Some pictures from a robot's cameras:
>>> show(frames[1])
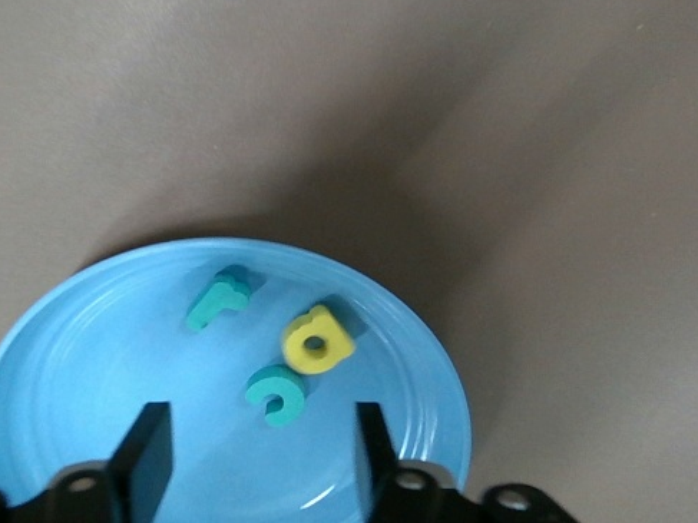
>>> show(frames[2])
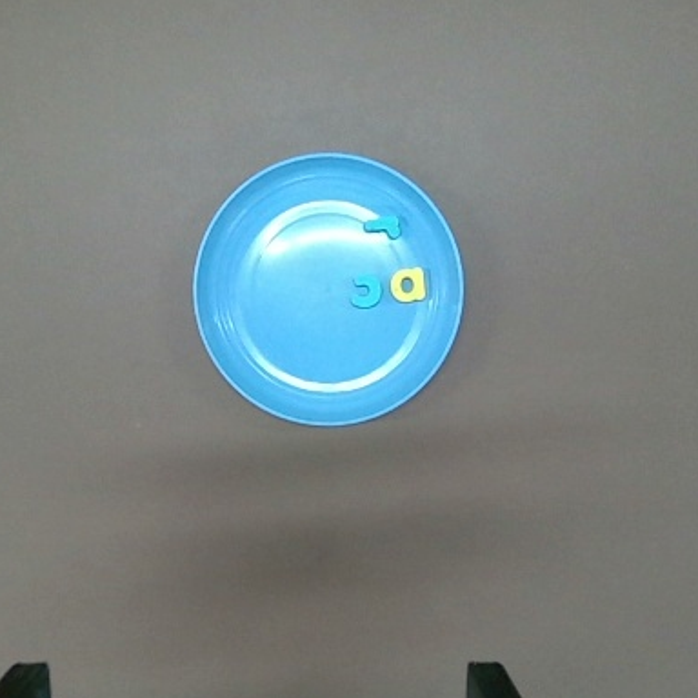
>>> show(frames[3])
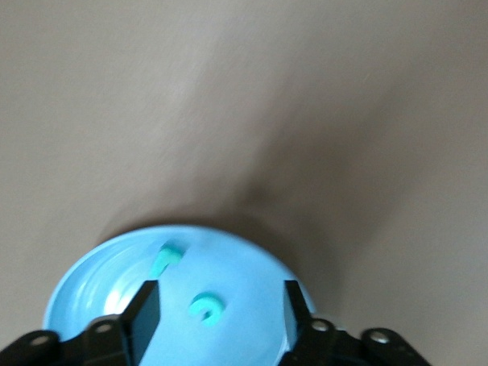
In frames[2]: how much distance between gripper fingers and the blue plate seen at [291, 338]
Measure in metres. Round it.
0.40 meters

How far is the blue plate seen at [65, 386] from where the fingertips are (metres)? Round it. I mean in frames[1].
0.11 meters

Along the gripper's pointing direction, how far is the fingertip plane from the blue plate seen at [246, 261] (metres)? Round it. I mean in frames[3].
0.05 meters

